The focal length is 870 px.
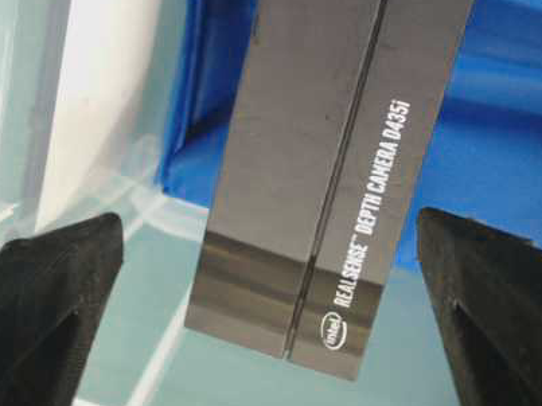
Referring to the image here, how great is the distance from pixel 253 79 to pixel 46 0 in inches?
2.18

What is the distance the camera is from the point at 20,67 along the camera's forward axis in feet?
0.651

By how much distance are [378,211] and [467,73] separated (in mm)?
95

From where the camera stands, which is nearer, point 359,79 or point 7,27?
point 7,27

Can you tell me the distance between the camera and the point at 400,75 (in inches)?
8.55

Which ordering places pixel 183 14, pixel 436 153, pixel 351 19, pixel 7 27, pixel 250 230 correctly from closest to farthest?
pixel 7 27, pixel 351 19, pixel 250 230, pixel 183 14, pixel 436 153

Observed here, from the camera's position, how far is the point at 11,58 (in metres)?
0.194

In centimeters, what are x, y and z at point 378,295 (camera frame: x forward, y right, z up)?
(24.0, 2.9, -2.5)

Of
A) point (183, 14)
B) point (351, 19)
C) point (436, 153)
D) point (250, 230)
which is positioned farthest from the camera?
point (436, 153)

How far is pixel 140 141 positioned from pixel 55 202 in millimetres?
57

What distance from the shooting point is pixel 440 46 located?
0.213m

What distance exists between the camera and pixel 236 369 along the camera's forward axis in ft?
0.967

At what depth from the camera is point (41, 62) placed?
0.677ft

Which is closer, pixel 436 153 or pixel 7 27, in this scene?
pixel 7 27

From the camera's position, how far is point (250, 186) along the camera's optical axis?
9.30 inches

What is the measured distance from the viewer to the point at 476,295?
123 millimetres

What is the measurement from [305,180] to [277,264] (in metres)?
0.026

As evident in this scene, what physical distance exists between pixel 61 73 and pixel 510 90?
0.160 m

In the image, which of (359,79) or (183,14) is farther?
(183,14)

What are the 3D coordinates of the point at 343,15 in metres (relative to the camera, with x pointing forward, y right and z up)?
(0.214, 0.018, 0.046)

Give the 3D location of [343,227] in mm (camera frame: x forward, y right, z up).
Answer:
(234, 19, -7)

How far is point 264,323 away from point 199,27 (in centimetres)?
10.4

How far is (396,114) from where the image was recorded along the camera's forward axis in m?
0.221
